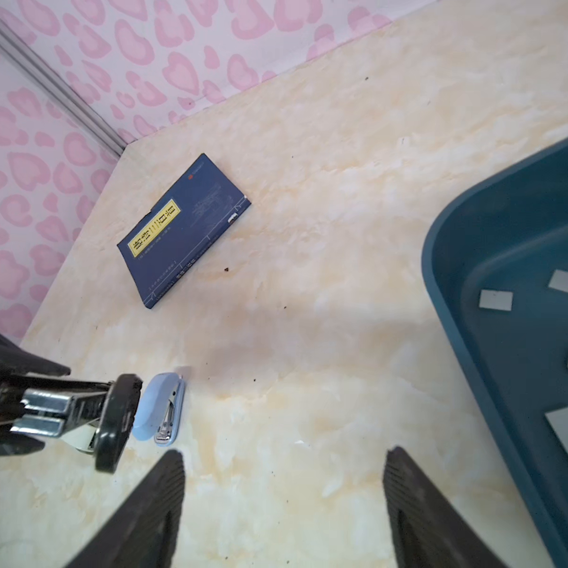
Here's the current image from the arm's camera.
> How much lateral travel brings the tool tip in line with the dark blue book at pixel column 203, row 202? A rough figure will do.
10 centimetres left.
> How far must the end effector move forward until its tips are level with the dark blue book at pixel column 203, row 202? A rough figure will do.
38 centimetres.
